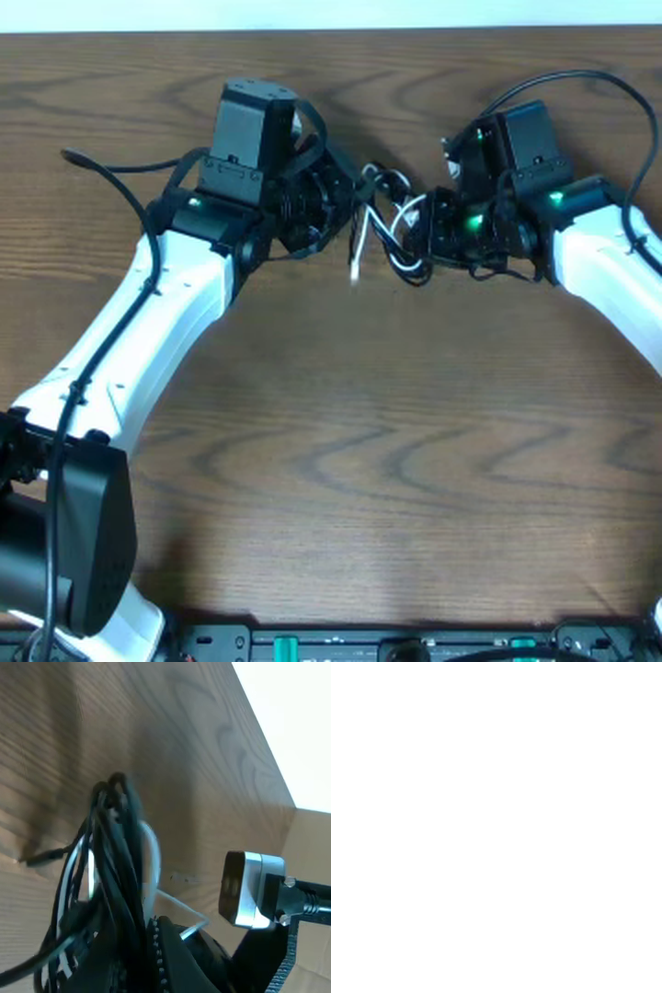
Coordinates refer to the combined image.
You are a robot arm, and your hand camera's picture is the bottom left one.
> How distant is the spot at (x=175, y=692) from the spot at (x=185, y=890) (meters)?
0.284 m
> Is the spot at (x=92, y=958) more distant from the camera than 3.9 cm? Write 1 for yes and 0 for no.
1
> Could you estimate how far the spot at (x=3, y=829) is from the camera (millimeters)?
215 mm
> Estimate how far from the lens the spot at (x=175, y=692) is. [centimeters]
34.4 cm
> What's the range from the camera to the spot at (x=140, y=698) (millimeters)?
300 mm
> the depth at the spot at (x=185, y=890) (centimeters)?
47.3 cm
